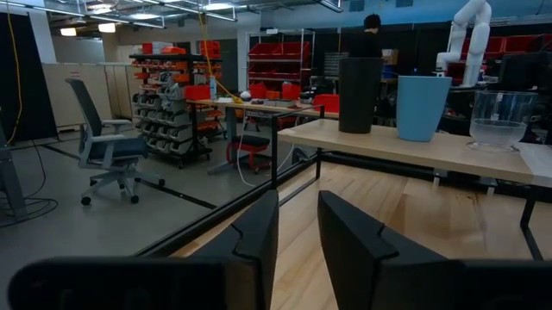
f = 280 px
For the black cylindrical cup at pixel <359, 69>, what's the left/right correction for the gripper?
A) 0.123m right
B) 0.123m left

A

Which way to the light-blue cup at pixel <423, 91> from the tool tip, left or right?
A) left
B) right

B

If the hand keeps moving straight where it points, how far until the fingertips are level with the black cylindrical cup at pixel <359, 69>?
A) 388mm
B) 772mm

A

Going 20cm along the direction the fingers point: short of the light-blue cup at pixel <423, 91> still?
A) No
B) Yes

B

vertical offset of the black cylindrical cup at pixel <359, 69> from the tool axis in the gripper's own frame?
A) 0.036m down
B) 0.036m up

B

